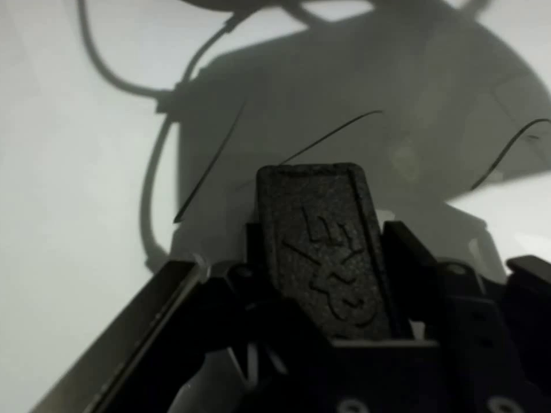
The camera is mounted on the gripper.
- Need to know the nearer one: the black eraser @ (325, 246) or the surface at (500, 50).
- The black eraser @ (325, 246)
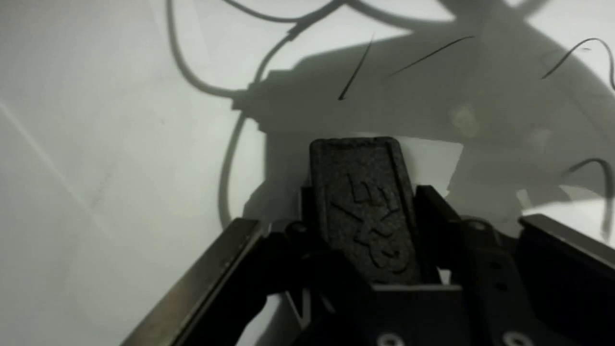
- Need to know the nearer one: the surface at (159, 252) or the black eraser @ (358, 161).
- The black eraser @ (358, 161)
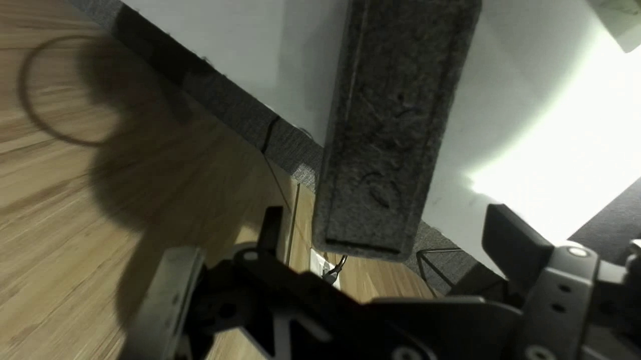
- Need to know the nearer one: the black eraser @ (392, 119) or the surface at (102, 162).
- The black eraser @ (392, 119)
